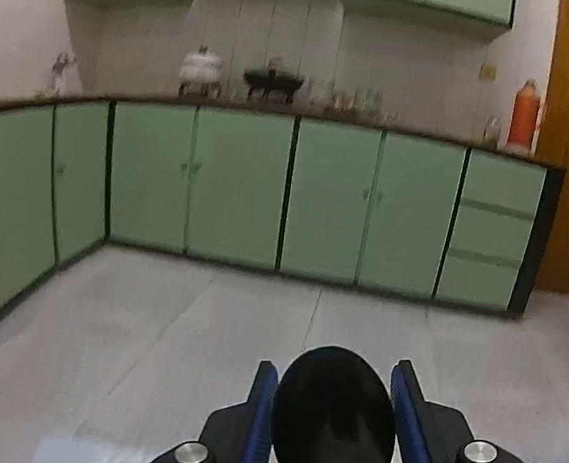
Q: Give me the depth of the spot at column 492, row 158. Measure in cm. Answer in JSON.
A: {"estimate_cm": 161.9}
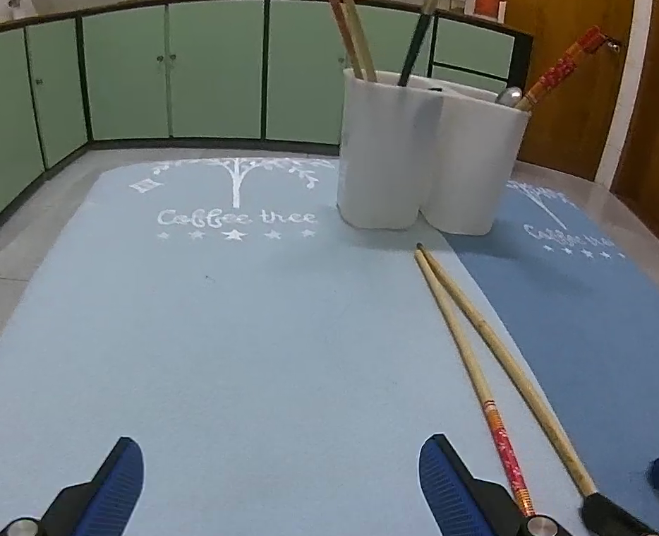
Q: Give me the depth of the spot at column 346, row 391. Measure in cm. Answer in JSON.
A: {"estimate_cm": 21.2}
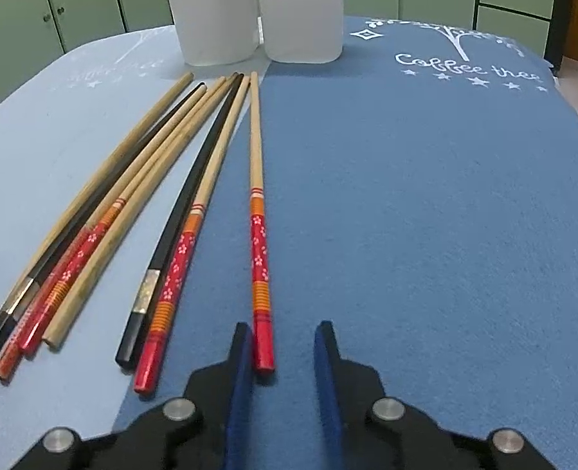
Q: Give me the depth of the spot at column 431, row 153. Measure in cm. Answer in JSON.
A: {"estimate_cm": 20.0}
